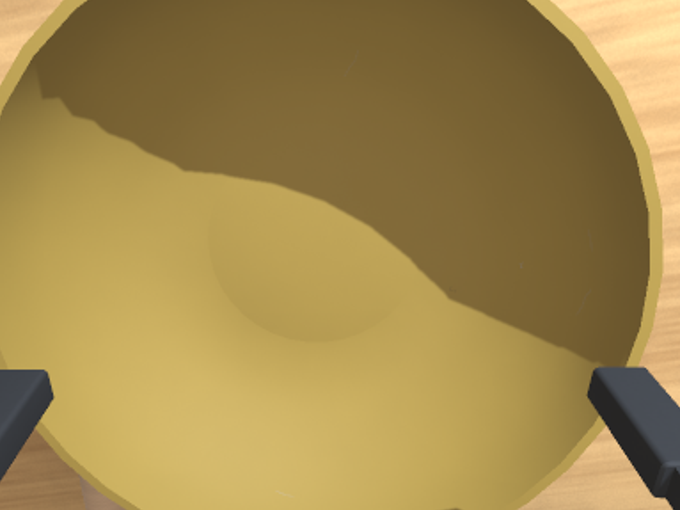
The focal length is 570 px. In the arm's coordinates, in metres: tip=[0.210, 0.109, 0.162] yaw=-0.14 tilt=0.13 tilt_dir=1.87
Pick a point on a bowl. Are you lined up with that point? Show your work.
Bowl: at (315, 240)
Where the gripper would land: (332, 255)
Gap right in the image ~ -0.006 m
Gap up in the image ~ 0.005 m
Image right, in the arm's axes = (cos(yaw), sin(yaw)) = (cos(-0.14), sin(-0.14)) = (0.990, -0.140)
Image up, in the arm's axes = (-sin(yaw), cos(yaw)) = (0.140, 0.990)
Move = gap right * image right + gap up * image up = -0.006 * (0.990, -0.140) + 0.005 * (0.140, 0.990) = (-0.005, 0.006) m
Target = tip + move = (0.210, 0.109) + (-0.005, 0.006) = (0.205, 0.115) m
Length of the move = sqrt((-0.005)**2 + 0.006**2) = 0.008 m
Lined up (within 0.02 m)? 0.008 < 0.02, so yes
